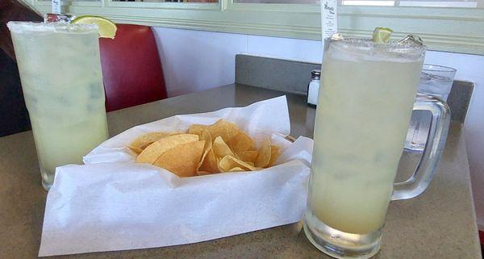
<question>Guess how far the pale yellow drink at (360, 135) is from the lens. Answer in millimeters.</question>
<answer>349mm</answer>
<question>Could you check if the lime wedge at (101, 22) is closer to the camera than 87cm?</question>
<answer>yes</answer>
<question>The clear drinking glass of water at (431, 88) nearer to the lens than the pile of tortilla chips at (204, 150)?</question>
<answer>no</answer>
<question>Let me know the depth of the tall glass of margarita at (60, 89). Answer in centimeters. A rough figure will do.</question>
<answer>43cm</answer>
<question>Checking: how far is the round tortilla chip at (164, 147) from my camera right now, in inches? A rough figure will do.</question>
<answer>17in</answer>
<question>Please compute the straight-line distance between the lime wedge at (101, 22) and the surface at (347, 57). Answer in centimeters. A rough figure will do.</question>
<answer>30cm</answer>
